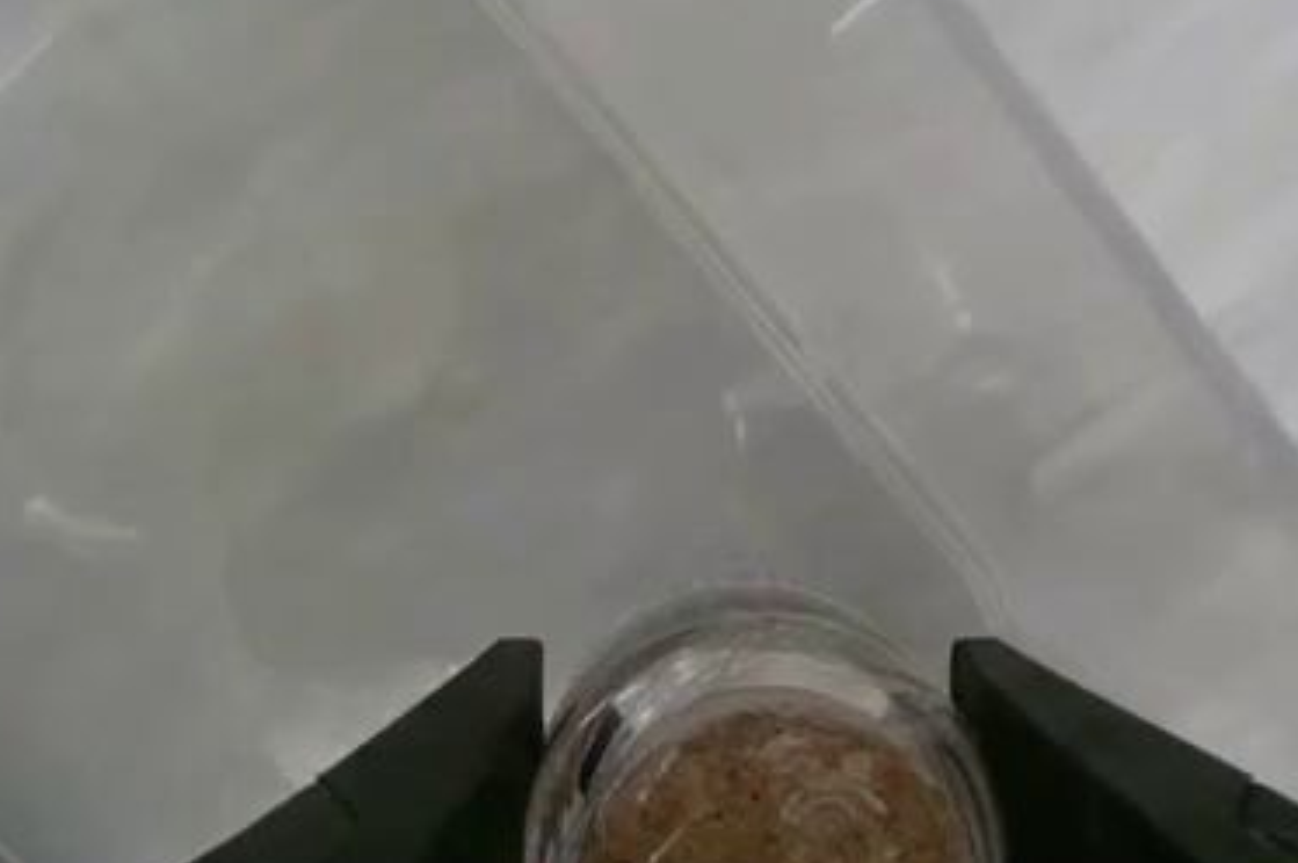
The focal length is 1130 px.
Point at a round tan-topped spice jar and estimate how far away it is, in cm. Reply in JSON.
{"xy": [763, 840], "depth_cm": 7.6}
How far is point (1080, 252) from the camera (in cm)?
14.0
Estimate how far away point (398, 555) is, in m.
0.144
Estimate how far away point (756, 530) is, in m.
0.145
